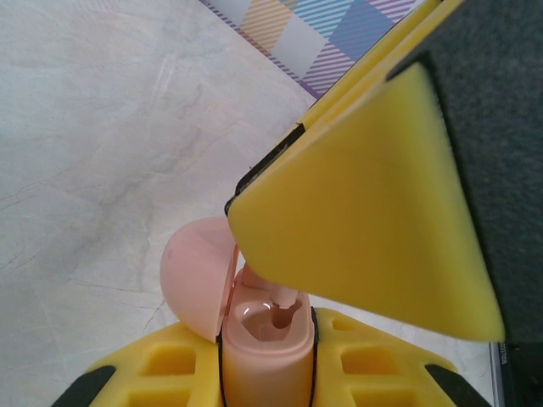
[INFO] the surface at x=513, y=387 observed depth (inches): 12.9
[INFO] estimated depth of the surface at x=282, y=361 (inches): 2.5
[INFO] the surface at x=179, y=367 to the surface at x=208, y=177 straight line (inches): 10.1
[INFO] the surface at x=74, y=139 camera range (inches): 10.4
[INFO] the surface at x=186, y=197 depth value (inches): 11.2
